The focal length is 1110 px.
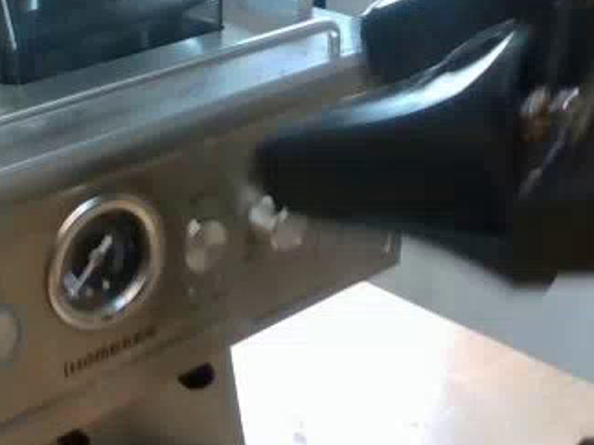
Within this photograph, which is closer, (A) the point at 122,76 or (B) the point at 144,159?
(B) the point at 144,159

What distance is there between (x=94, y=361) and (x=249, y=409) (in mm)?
410

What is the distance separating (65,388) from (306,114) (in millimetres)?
129

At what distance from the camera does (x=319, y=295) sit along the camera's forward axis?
0.43m

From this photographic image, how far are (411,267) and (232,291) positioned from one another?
4.628 feet

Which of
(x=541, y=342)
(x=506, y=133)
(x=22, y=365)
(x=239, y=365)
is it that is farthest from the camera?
(x=541, y=342)

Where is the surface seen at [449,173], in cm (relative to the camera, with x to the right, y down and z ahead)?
(3.6, -1.1, 26.8)

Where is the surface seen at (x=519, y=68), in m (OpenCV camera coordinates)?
(0.050, -0.035, 0.264)

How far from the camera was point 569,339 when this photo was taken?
161.5 cm

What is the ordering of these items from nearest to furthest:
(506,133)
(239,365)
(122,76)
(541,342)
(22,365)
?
(506,133)
(22,365)
(122,76)
(239,365)
(541,342)

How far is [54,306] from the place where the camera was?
13.41 inches

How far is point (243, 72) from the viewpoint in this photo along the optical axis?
1.264ft

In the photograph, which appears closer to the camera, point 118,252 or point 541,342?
point 118,252

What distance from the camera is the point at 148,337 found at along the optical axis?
375mm

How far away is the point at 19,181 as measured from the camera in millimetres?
320

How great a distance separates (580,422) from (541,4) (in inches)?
20.30

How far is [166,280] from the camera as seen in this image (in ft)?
1.23

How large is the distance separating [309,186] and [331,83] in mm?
116

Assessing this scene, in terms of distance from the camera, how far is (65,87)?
37.9 centimetres

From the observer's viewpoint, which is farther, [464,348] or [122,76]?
[464,348]

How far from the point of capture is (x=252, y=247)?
1.311ft

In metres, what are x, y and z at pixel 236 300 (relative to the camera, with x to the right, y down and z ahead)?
(-0.022, 0.028, 0.402)
